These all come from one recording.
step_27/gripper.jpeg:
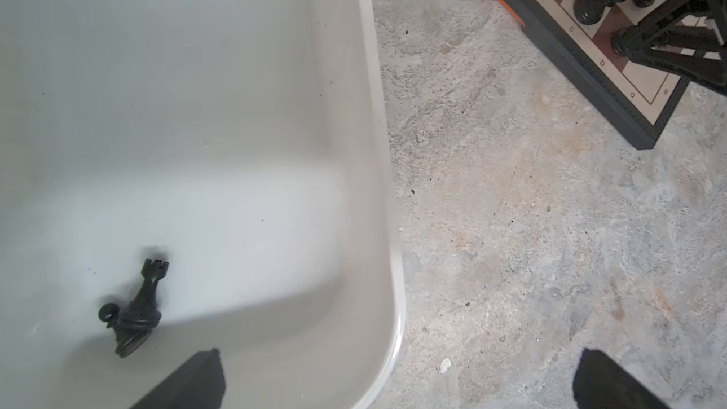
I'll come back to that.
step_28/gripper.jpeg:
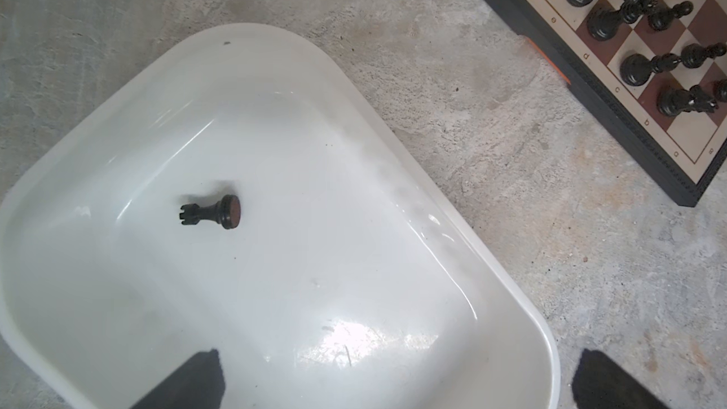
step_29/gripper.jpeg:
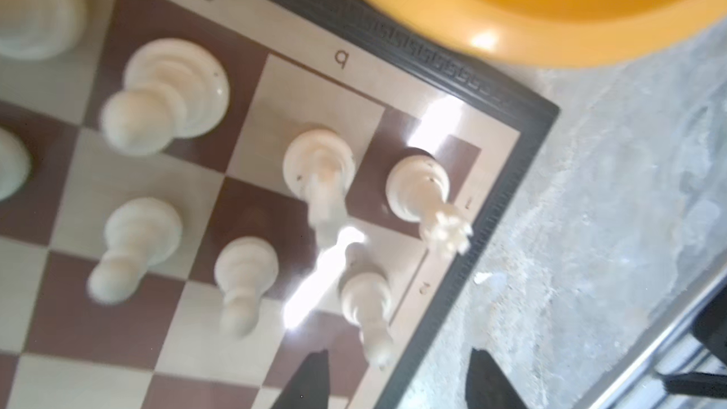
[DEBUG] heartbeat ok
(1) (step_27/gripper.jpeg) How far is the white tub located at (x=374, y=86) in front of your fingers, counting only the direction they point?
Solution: 91 mm forward.
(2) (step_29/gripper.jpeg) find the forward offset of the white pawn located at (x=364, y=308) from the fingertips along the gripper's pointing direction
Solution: Looks like 19 mm.
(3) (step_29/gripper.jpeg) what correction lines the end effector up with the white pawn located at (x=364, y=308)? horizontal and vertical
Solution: Just 9 mm left and 1 mm up.
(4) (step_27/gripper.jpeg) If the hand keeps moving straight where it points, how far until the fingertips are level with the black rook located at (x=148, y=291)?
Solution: About 76 mm along the axis.
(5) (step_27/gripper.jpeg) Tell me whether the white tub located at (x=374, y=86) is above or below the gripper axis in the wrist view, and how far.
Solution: A correction of 40 mm up.
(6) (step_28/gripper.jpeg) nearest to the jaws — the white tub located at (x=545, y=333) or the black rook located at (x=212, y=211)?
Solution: Closer one's the white tub.
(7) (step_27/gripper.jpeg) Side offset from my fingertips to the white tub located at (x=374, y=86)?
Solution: Around 8 mm left.
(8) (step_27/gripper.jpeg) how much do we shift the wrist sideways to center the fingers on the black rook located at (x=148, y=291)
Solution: Roughly 119 mm left.
